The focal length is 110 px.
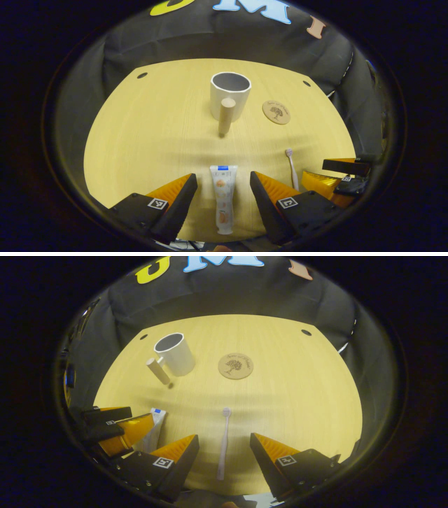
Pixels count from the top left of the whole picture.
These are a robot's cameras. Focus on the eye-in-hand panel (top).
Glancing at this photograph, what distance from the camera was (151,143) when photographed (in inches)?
8.86

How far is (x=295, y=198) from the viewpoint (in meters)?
0.06

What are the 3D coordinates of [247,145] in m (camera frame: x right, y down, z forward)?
(0.055, 0.045, 0.243)

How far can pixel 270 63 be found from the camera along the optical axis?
0.48 metres

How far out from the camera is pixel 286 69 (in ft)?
1.75

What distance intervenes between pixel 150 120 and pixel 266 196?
0.32m

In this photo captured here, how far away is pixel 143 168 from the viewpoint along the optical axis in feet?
0.62

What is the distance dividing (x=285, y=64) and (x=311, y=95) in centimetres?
25.1

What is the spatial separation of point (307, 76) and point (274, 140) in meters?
0.69

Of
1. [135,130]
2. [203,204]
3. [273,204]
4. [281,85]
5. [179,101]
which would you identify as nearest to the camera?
[273,204]

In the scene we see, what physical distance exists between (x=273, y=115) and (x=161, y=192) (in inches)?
12.72

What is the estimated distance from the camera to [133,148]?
0.21 meters

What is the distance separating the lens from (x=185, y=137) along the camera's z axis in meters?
0.24

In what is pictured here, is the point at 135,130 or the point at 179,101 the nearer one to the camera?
the point at 135,130

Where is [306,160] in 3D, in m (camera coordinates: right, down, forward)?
(0.223, 0.098, 0.226)

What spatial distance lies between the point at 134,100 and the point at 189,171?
0.35m

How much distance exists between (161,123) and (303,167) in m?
0.39

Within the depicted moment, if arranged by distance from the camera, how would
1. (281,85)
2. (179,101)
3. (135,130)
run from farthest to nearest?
1. (281,85)
2. (179,101)
3. (135,130)

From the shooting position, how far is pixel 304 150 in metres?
0.24

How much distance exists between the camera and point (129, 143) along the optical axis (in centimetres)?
21.4

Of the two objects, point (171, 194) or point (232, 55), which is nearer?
point (171, 194)

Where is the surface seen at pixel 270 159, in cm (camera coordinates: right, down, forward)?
(10.7, 8.0, 22.7)
